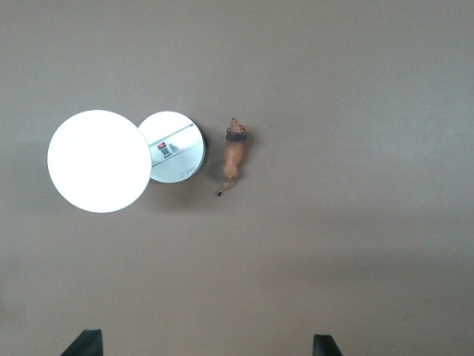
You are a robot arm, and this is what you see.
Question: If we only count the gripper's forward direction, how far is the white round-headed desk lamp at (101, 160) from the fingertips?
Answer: ~25.7 cm

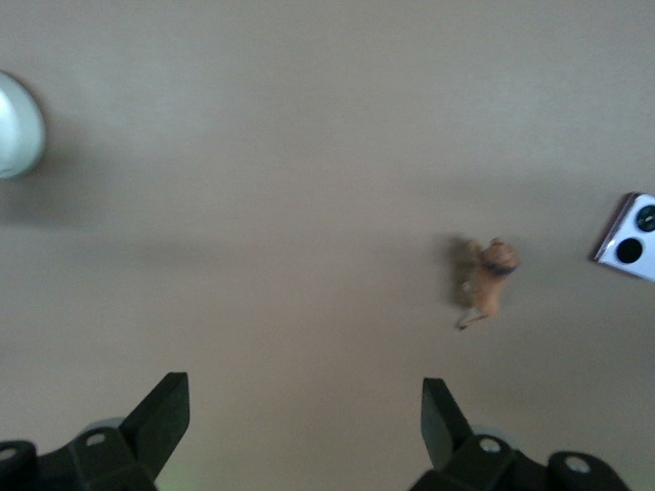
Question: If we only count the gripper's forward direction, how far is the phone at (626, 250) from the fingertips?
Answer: ~28.3 cm

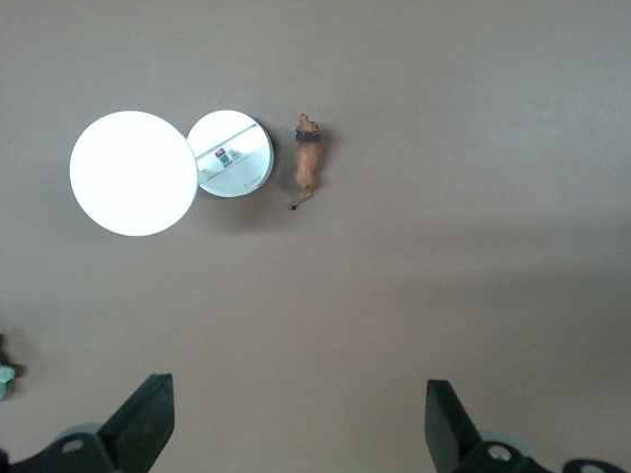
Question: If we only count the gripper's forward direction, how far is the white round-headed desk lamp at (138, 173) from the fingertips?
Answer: ~25.0 cm

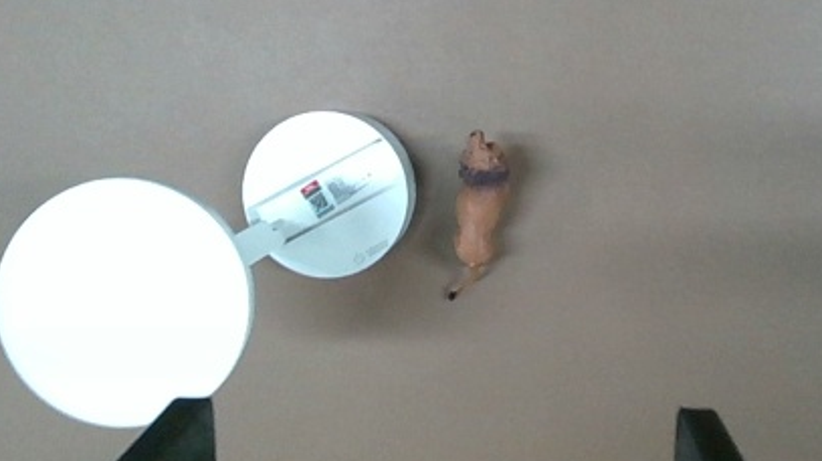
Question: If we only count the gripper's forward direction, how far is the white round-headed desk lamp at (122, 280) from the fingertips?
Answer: ~19.8 cm

